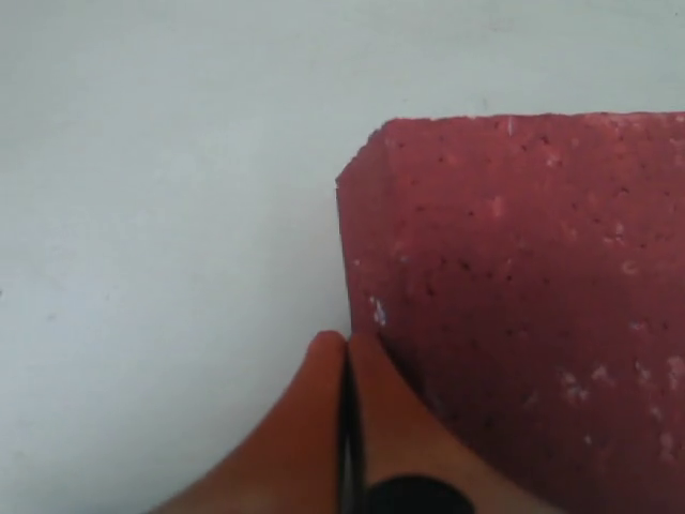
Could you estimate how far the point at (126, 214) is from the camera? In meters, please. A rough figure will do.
approx. 0.14m
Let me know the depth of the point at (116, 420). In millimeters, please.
approx. 129mm
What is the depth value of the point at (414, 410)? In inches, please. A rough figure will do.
approx. 3in
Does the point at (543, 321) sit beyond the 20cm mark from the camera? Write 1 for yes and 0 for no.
0
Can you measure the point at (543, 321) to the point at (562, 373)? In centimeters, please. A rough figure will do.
approx. 1cm
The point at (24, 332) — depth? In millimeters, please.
approx. 127mm
